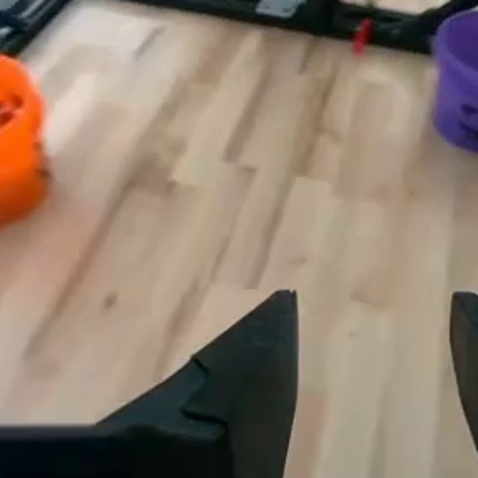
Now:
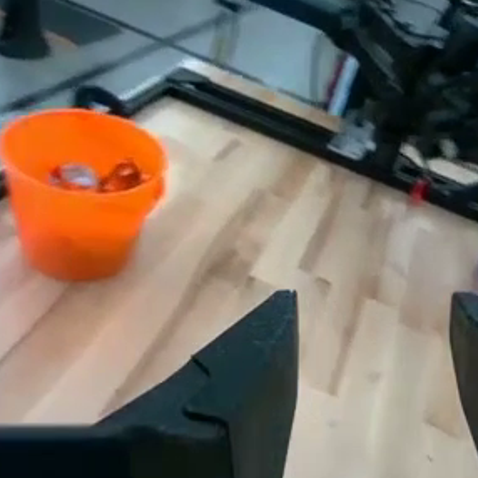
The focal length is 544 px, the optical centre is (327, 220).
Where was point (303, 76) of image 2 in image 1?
out of view
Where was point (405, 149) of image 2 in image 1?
out of view
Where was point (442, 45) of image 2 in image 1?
out of view
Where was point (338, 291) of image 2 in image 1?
[265, 177]
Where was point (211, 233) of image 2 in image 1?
[129, 143]
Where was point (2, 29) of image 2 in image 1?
out of view
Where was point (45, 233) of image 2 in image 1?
out of view
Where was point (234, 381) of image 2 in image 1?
on the gripper
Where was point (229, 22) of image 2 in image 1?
out of view
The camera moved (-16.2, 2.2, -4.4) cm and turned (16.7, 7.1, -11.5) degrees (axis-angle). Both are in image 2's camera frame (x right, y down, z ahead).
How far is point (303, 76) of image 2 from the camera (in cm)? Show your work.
Match in image 1: out of view, so can't triangulate
Depth by eye ≈ 357.8 cm
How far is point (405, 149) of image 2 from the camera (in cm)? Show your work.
Match in image 1: out of view, so can't triangulate
Depth by eye ≈ 86.7 cm
